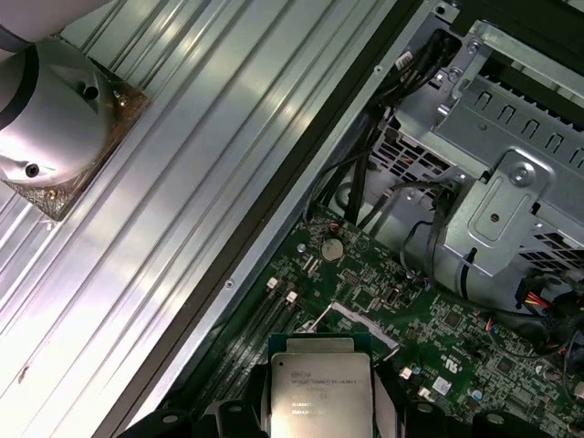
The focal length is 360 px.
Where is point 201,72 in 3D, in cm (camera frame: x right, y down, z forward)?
(-9.5, -16.1, 38.1)

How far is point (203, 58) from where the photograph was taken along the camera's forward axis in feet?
1.255

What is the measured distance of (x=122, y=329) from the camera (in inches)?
14.21

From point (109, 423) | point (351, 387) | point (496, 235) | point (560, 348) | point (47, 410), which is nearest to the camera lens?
point (351, 387)

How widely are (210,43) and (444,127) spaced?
26.5 cm

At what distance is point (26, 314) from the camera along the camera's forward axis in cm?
36.6

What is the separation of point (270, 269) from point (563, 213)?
22.8cm

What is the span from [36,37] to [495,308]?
1.292 feet

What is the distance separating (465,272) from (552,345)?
0.092 m

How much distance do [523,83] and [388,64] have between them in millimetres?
131

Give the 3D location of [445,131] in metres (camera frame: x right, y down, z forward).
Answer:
(0.110, -0.066, 0.255)

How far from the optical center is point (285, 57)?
38.1 cm

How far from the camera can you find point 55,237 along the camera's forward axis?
1.214 feet

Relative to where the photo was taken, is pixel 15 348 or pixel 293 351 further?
pixel 15 348

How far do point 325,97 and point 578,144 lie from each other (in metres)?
0.222

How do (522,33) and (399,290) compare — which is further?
(399,290)

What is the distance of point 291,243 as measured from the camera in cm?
33.2

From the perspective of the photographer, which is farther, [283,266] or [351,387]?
[283,266]

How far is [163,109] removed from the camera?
0.377 m

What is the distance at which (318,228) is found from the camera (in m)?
0.333

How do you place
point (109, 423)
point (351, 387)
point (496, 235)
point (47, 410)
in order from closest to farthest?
point (351, 387), point (109, 423), point (496, 235), point (47, 410)

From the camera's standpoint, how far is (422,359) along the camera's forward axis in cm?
31.5

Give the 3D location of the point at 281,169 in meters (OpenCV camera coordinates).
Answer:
(-0.005, -0.029, 0.188)
